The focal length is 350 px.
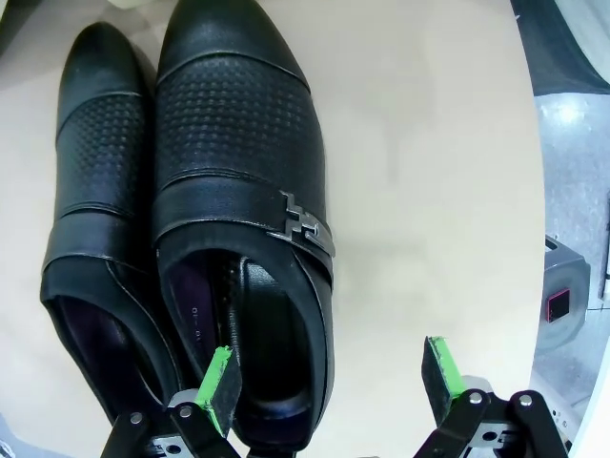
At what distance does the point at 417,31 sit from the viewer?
176 millimetres

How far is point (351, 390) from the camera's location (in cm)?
23.0

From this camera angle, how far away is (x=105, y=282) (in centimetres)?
13.8

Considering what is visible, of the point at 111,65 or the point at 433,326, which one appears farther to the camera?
the point at 433,326

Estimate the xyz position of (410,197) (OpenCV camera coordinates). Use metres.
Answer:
(0.069, -0.026, 0.199)

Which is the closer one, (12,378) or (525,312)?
(525,312)

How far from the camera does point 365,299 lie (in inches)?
8.44

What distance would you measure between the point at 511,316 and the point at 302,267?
16.5cm

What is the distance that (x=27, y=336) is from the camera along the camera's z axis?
262 mm

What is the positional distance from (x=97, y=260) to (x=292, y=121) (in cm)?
11.4

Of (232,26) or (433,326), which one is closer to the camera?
(232,26)

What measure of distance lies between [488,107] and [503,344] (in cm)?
16.3

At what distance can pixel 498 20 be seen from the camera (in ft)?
0.545

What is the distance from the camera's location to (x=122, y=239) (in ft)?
0.496

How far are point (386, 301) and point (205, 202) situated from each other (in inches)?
5.18

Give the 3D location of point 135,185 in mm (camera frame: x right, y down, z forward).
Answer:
(-82, -28, 166)

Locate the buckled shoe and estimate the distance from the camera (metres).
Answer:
[238,181], 0.147 metres

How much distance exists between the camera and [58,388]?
270mm
